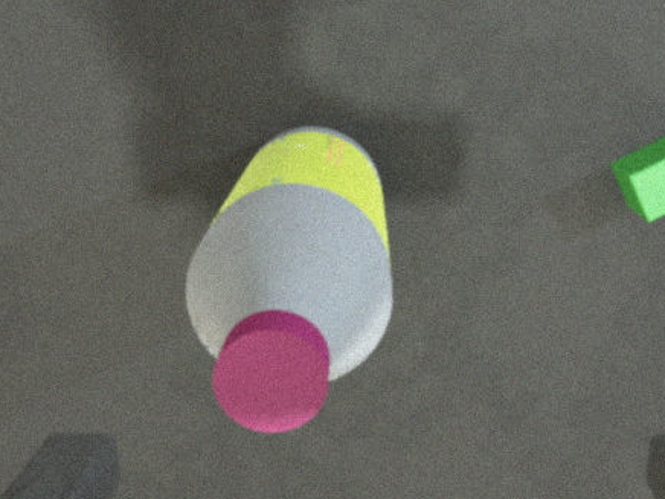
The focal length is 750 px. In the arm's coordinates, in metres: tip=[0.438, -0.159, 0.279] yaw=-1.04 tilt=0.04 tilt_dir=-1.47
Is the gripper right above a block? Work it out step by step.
Block: at (664, 176)
Where the gripper would land: (367, 146)
Error right in the picture ≈ 0.139 m
Error up in the picture ≈ -0.008 m
Picture right, in the arm's axes = (cos(yaw), sin(yaw)) = (cos(-1.04), sin(-1.04)) = (0.506, -0.862)
Picture up, in the arm's axes = (-sin(yaw), cos(yaw)) = (0.862, 0.506)
Move = error right × picture right + error up × picture up = 0.139 × (0.506, -0.862) + (-0.008) × (0.862, 0.506) = (0.063, -0.124) m
New position = tip + move = (0.438, -0.159) + (0.063, -0.124) = (0.501, -0.283) m
Distance to move = √(0.063² + (-0.124)²) = 0.139 m
Lined up (within 0.02 m)? 0.139 ≥ 0.02, so no
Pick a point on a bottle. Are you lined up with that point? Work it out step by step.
Bottle: at (292, 278)
Where the gripper would land: (367, 146)
Error right in the picture ≈ -0.023 m
Error up in the picture ≈ -0.006 m
Picture right, in the arm's axes = (cos(yaw), sin(yaw)) = (cos(-1.04), sin(-1.04)) = (0.506, -0.862)
Picture up, in the arm's axes = (-sin(yaw), cos(yaw)) = (0.862, 0.506)
Move = error right × picture right + error up × picture up = -0.023 × (0.506, -0.862) + (-0.006) × (0.862, 0.506) = (-0.017, 0.017) m
New position = tip + move = (0.438, -0.159) + (-0.017, 0.017) = (0.421, -0.142) m
Distance to move = √((-0.017)² + 0.017²) = 0.024 m
Lined up (within 0.02 m)? 0.024 ≥ 0.02, so no
